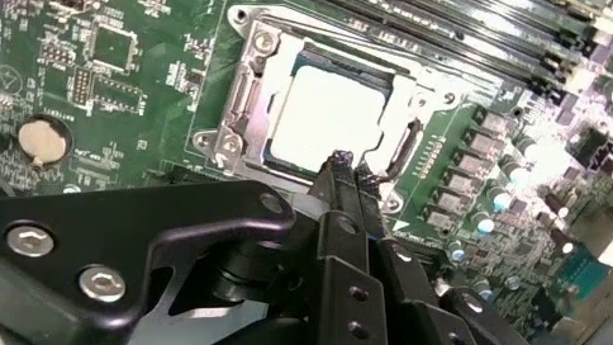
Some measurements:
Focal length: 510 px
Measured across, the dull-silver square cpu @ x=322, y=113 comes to 4.3 cm.
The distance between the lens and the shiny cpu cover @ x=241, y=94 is 20.8 cm.
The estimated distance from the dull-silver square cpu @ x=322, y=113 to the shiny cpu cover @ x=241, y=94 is 3.4 cm.
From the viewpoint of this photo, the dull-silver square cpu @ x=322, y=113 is 21.0 cm away.
